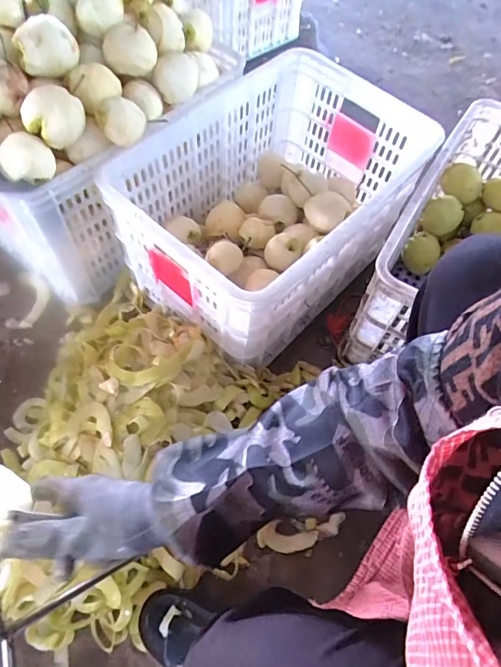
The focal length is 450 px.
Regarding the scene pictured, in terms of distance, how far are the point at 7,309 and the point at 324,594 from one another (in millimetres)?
783

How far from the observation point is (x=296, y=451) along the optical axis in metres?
0.37

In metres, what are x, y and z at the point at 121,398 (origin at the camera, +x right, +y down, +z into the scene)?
(-0.202, 0.102, 0.698)

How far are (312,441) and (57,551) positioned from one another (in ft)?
0.75

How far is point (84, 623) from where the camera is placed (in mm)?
627

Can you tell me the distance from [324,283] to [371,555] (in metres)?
0.44

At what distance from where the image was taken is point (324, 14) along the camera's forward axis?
1.57 meters

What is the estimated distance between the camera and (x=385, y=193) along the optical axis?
767 millimetres

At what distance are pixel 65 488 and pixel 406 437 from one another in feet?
0.99

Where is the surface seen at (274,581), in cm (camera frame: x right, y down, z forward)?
(3.8, 38.8, 69.6)

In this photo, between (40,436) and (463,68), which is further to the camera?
(463,68)

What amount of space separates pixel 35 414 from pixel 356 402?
646mm

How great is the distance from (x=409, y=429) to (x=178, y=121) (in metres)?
0.62

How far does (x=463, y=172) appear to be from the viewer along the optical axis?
3.205 ft

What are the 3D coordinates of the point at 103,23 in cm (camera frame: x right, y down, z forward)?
(-22.1, -46.7, 67.2)

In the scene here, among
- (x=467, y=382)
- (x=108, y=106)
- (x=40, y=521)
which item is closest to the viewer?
(x=467, y=382)

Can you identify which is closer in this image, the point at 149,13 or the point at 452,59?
the point at 149,13

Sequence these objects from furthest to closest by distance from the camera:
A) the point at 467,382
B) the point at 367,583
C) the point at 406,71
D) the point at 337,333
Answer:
1. the point at 406,71
2. the point at 337,333
3. the point at 367,583
4. the point at 467,382

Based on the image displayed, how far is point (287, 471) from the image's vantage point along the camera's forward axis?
0.36 meters

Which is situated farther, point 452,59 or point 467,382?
point 452,59

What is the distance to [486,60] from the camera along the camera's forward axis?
55.42 inches

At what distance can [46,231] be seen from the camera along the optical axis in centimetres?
71.5

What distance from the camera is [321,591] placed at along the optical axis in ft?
2.31
